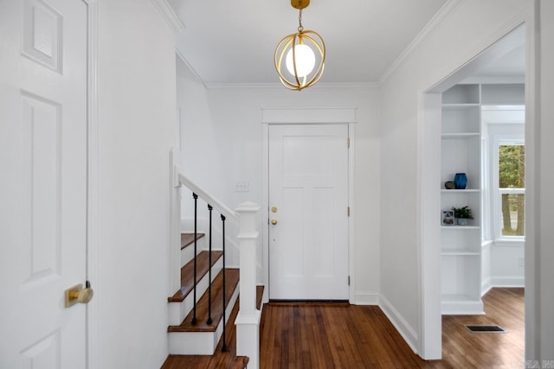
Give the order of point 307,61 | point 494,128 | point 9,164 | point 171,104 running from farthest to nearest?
point 494,128 > point 171,104 > point 307,61 > point 9,164

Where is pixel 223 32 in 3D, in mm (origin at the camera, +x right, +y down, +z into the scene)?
(-404, -1155, 2070)

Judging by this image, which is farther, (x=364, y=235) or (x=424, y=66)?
(x=364, y=235)

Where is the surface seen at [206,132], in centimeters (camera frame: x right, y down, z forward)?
(-81, -60, 314)

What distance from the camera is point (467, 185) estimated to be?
298 cm

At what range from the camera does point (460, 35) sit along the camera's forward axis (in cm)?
167

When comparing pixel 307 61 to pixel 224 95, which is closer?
pixel 307 61

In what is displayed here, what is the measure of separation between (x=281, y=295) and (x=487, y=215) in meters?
2.92

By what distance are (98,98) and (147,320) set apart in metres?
1.17

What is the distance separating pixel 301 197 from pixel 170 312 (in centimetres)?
180

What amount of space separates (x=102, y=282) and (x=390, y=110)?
9.14ft

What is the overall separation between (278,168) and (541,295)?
2.38m

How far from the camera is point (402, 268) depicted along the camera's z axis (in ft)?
8.21

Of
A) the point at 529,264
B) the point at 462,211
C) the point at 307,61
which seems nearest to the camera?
the point at 529,264

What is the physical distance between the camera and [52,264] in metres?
0.92

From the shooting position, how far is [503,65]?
2.76m

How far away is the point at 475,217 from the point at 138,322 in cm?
324

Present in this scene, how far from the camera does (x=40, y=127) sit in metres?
0.88

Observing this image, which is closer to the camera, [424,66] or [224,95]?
[424,66]

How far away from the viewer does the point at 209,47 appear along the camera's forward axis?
231 centimetres

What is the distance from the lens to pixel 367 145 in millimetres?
3139

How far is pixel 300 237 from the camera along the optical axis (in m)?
3.13

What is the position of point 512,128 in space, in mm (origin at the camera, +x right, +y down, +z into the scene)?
(3072, -735, 3570)
